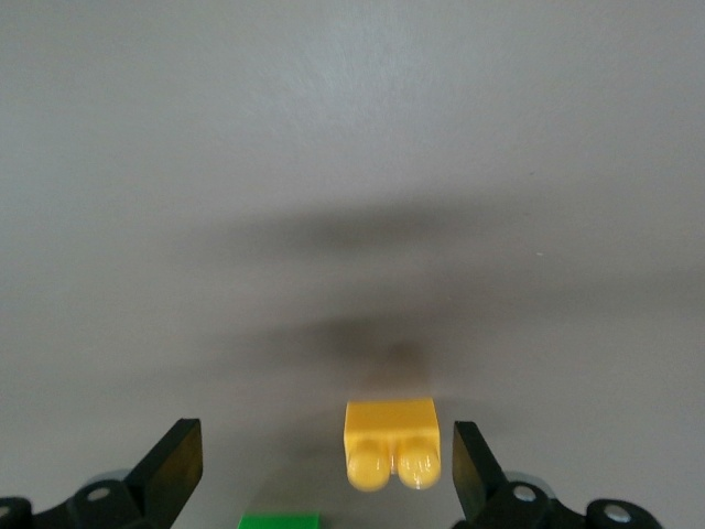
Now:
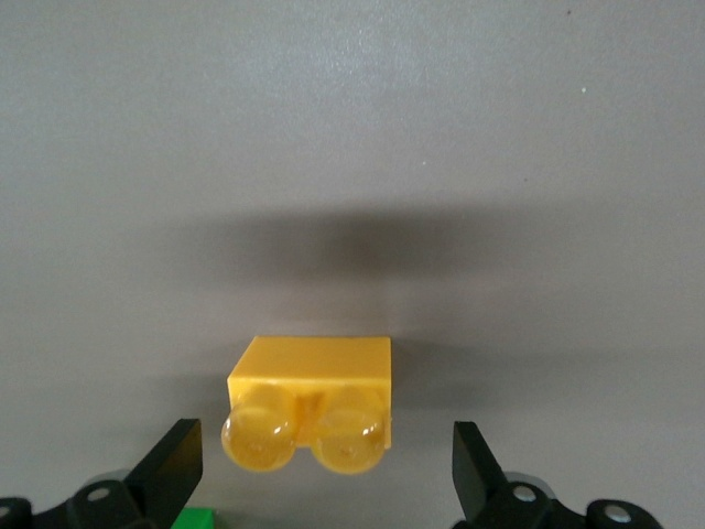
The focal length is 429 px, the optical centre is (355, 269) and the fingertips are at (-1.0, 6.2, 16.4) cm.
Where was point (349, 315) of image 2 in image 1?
[406, 385]
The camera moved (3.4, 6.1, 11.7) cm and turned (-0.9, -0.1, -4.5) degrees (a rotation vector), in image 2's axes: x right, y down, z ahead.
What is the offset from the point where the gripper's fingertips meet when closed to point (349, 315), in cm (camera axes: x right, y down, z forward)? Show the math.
Match in image 1: (406, 385)
Lens distortion: small
Without the rotation = (406, 385) rotated by (0.9, 0.1, 4.5) degrees = (398, 381)
Shift in y = 381 - 315 = 66 px
Pixels from centre = 381 - 269 = 112 px
Depth = (focal length * move down - pixels from centre * move ahead) / shift = (429 * 6.1 - 112 * 11.7) / 66 = (2616.9 - 1310.4) / 66 = 1306.5 / 66 = 19.8 cm
Right of the camera = (x - centre x) * depth / focal length = (349 - 355) * 19.8 / 429 = -0.3 cm
Down from the camera = (y - centre y) * depth / focal length = (315 - 269) * 19.8 / 429 = 2.1 cm
From the fingertips = (right, down, depth) - fingertips = (-0.3, 2.1, 19.8) - (-1.0, 6.2, 16.4) = (0.7, -4.1, 3.4) cm
Between the fingers? no
